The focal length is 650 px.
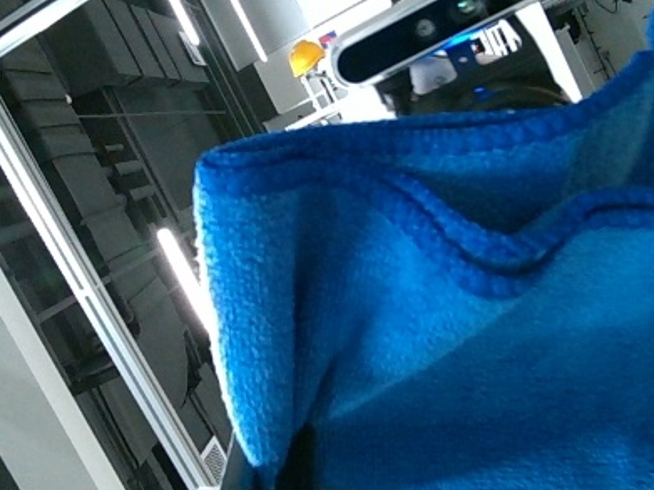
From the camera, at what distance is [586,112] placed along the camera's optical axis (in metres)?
0.135

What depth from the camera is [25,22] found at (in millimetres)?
1157

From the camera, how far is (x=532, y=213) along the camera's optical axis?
5.57 inches

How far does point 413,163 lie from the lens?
0.135 m

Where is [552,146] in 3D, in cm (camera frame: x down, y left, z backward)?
(-2.1, -4.7, -13.5)

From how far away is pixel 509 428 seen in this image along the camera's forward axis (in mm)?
148

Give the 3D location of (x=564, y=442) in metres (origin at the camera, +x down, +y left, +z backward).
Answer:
(0.044, -0.053, -0.147)

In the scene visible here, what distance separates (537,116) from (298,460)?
89mm

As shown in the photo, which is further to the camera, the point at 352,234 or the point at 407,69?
the point at 407,69

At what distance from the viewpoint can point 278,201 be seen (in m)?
0.126

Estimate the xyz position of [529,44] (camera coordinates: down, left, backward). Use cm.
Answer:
(-8.7, -8.7, -27.7)

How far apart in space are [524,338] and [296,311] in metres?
0.051

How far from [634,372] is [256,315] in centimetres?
8.6

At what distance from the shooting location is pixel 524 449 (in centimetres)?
14.8

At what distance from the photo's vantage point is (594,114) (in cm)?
13.5

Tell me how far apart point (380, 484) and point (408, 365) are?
0.028 meters

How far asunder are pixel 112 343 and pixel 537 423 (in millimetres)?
1105

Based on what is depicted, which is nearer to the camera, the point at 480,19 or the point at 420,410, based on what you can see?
the point at 420,410

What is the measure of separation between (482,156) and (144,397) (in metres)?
1.148

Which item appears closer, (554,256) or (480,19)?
(554,256)

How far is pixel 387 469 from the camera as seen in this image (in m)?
0.149
